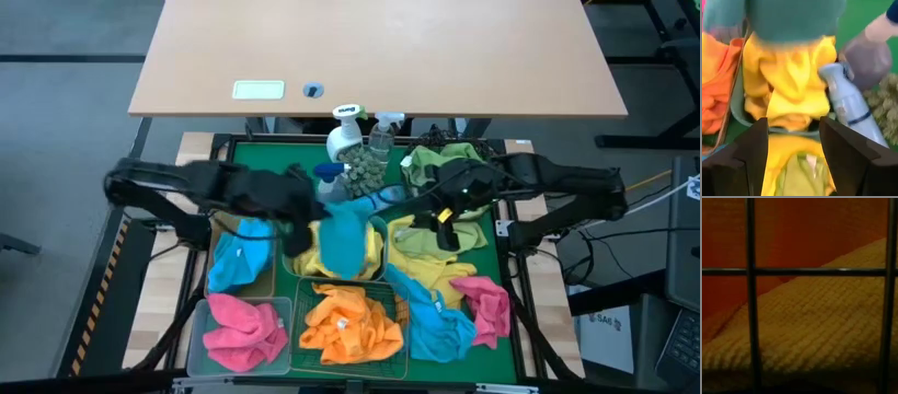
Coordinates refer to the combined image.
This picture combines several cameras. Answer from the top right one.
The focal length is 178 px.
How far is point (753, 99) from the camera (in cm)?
36.7
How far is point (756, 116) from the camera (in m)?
0.35
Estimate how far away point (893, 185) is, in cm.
4.8
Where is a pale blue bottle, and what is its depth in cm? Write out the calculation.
Location: (847, 103)
Endpoints: (836, 116), (865, 102)
Size in pixels = sqrt((865 - 836)^2 + (116 - 102)^2) = 32 px
True size: about 6.0 cm
Distance from the camera = focal length * true size / size in pixels = 178 * 6.0 / 32 = 33.4 cm
